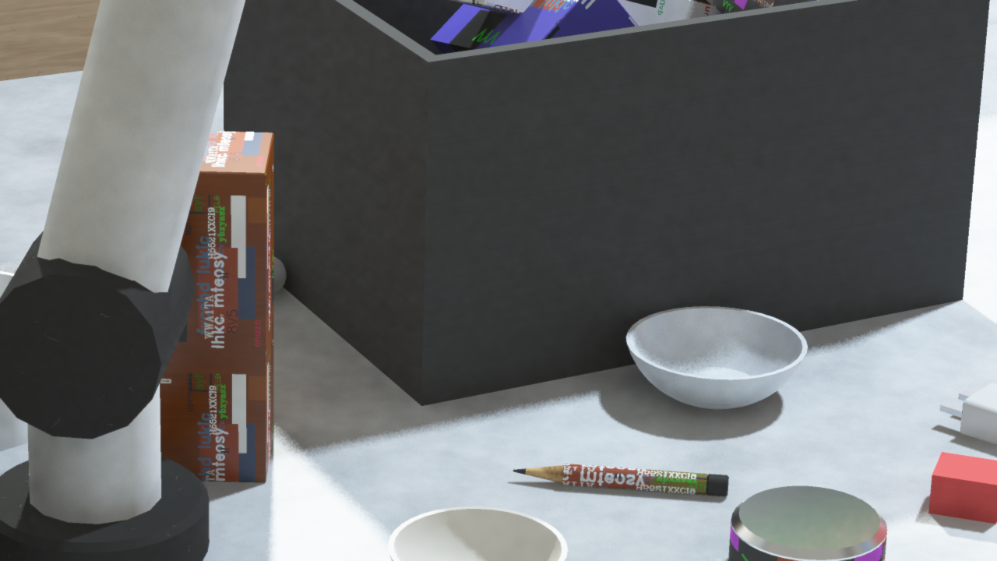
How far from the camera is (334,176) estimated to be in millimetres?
2030

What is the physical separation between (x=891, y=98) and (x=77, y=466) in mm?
615

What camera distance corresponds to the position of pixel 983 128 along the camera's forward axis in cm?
245.2

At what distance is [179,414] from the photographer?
184.9 cm

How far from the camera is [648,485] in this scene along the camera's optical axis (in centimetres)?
186.3

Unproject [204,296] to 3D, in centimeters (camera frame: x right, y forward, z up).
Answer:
(-16.5, 182.1, -0.9)

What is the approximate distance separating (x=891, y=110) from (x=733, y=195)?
122mm

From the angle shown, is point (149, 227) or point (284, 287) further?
point (284, 287)

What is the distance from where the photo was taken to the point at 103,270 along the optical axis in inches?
66.06

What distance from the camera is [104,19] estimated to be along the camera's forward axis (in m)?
1.642

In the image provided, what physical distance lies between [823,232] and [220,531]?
0.477 metres

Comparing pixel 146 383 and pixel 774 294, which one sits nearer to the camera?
pixel 146 383

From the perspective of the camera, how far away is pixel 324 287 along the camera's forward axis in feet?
6.798

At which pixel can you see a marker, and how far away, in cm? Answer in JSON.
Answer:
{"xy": [632, 479], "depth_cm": 186.3}

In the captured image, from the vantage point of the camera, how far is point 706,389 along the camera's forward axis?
6.369ft

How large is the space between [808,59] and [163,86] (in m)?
0.522

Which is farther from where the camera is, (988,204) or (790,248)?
(988,204)

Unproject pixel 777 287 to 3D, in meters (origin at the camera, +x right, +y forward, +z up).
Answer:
(0.178, 2.067, -0.005)
